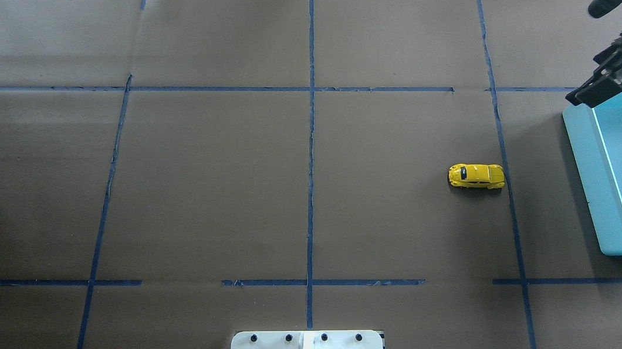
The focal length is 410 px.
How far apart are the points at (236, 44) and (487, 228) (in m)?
0.66
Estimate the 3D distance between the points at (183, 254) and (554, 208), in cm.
72.5
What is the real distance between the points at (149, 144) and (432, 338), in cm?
66.2
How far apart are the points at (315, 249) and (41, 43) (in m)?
0.77
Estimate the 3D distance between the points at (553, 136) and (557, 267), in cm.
26.7
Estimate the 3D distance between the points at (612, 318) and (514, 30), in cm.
61.9
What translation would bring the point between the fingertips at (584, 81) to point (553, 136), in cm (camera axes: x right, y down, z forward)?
7.3, 8.6, 21.7
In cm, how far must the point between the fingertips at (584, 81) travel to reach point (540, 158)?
24.6
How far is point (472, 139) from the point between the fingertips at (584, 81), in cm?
25.3
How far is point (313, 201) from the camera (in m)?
0.81
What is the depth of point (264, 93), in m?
0.89
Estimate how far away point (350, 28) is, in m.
0.96
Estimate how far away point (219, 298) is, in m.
0.74
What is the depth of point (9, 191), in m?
0.81
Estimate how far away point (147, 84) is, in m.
0.90
